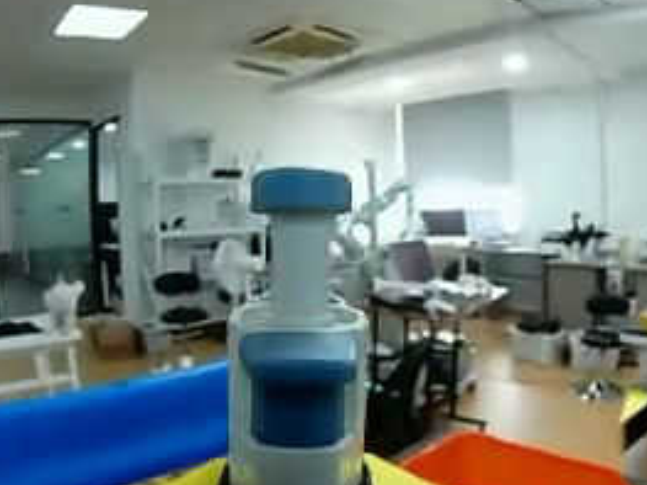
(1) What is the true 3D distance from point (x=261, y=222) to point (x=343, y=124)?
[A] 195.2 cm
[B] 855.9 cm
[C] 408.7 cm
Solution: [A] 195.2 cm
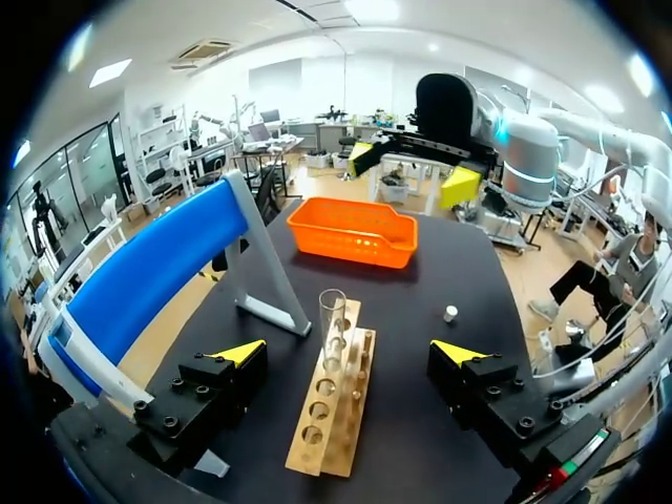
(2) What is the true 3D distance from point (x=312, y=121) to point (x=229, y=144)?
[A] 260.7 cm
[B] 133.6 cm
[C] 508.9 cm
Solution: [A] 260.7 cm
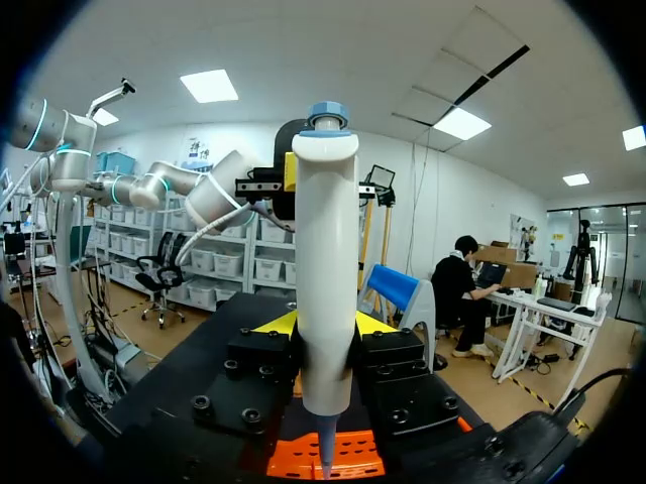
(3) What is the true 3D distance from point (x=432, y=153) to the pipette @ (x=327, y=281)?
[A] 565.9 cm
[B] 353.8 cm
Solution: [B] 353.8 cm
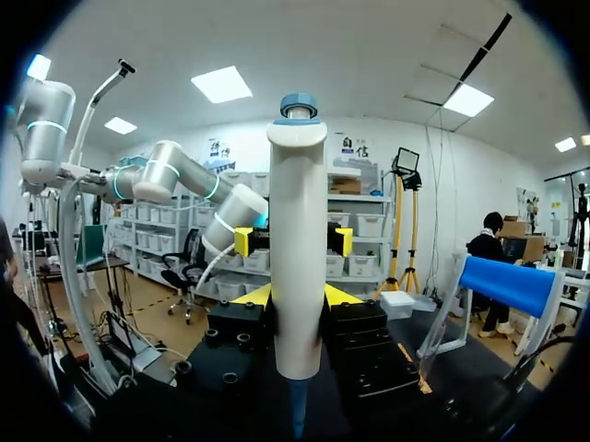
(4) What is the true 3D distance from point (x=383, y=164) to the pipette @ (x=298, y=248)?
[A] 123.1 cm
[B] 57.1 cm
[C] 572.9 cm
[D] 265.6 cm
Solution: [D] 265.6 cm
